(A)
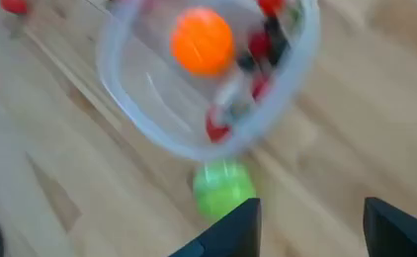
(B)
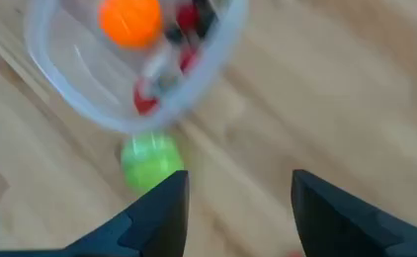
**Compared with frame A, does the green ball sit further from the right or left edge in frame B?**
right

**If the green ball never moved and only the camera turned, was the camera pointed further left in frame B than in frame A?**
no

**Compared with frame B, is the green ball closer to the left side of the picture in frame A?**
no

